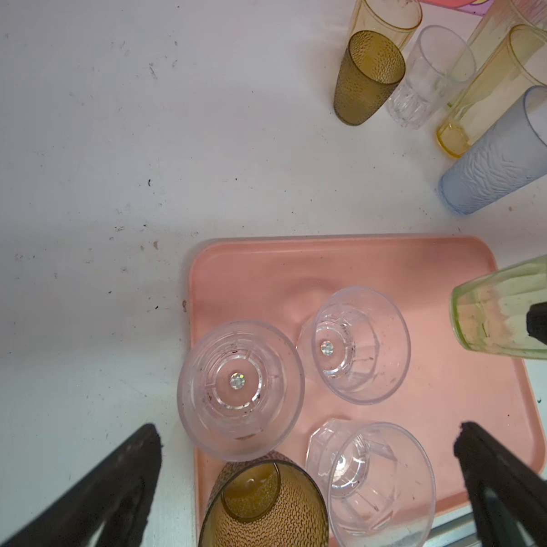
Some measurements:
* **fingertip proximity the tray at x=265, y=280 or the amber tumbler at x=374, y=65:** tray
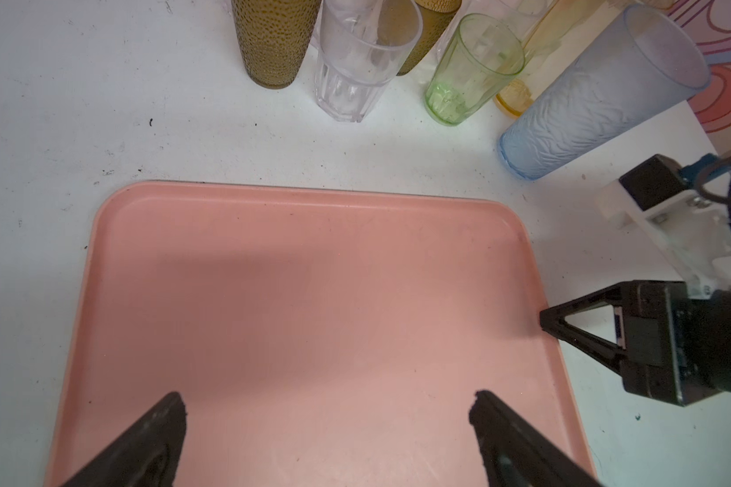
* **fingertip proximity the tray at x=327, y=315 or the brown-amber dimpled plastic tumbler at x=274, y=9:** tray
